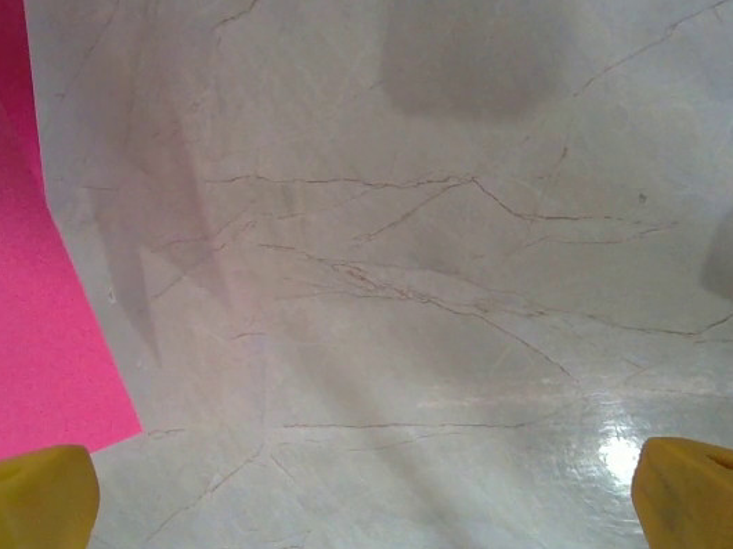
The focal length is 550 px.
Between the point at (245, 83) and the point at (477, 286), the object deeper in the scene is the point at (245, 83).
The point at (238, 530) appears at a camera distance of 0.25 metres.
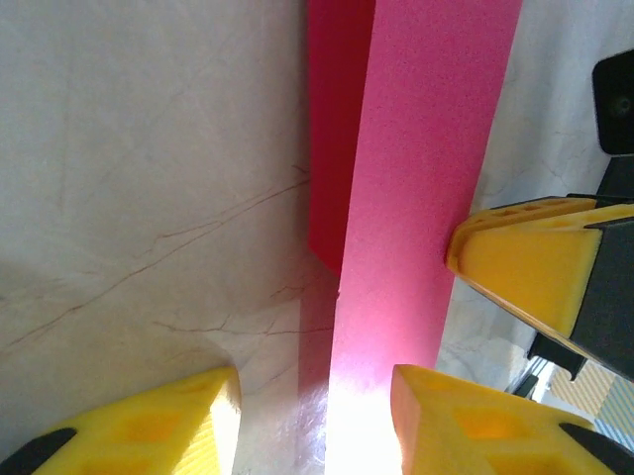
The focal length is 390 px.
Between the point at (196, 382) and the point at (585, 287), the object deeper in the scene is the point at (585, 287).
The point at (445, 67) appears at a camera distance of 0.10 metres.
